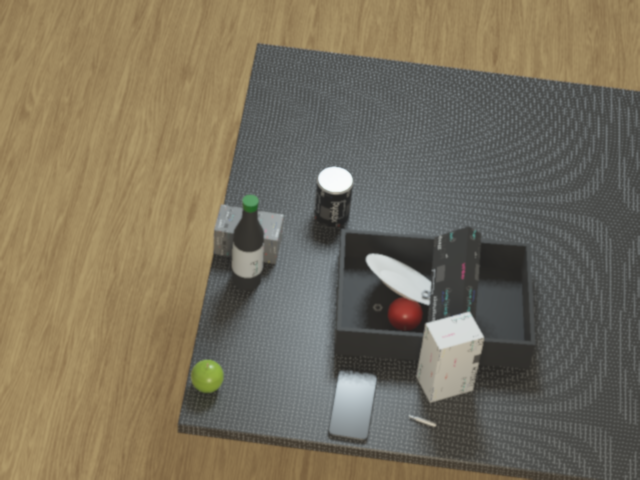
Give me the depth of the phone near (352, 405). Report lengths in meters. Around 3.27 metres.
How far is pixel (595, 346) from where the picture was taken? Report lengths in meters. Around 3.41 metres.
Does pixel (6, 193) appear closer to the camera than pixel (243, 388) in this picture? (yes/no) No.
Checking: how far is the can near (333, 197) from my camera right now? Report lengths in meters. Around 3.50 metres.
need distance pixel (317, 154) to the box near (455, 274)
Report lengths in meters. Around 0.53 metres.
Depth of pixel (237, 227) from the viewer? Report lengths in meters. Around 3.35 metres.
